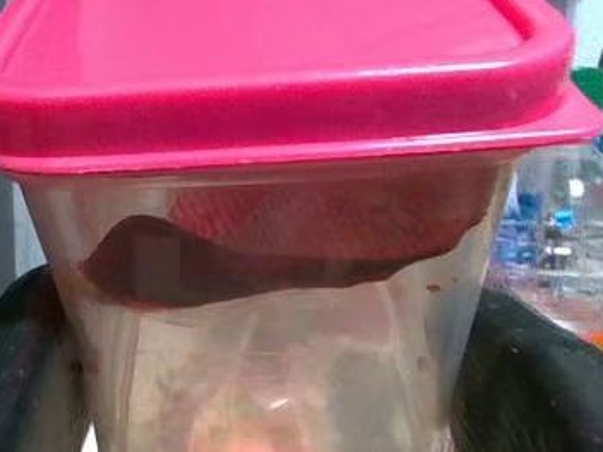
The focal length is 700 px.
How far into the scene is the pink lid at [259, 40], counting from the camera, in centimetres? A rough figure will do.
7 cm.
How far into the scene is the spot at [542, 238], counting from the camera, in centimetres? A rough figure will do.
25 cm.
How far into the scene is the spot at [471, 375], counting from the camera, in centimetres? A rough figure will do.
9 cm.
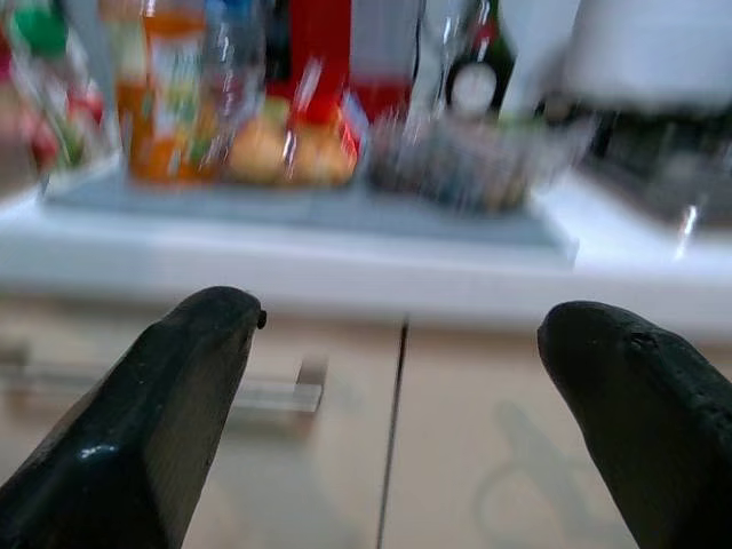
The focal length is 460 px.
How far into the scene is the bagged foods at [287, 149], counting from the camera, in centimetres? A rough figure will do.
26 cm.
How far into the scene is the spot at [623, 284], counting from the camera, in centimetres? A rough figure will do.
23 cm.
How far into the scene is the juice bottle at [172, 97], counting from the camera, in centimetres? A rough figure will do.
25 cm.
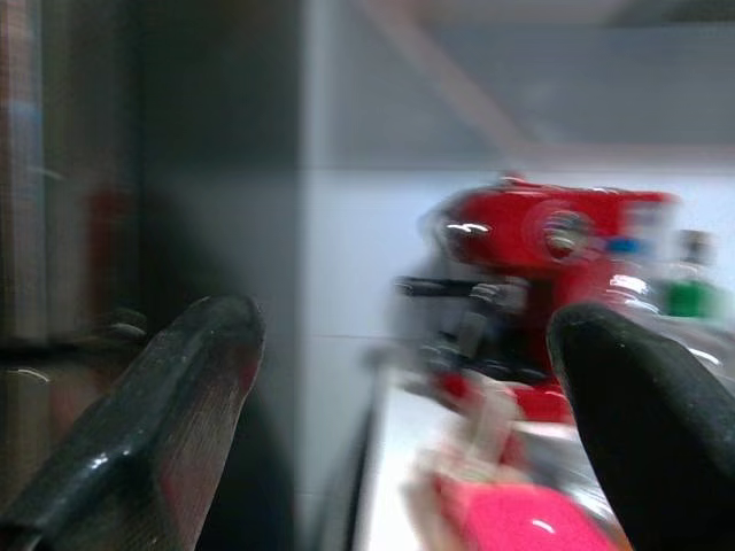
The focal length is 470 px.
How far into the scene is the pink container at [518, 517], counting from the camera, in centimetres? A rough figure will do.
24 cm.
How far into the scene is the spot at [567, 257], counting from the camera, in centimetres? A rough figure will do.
56 cm.
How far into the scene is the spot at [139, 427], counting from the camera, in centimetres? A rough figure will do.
6 cm.
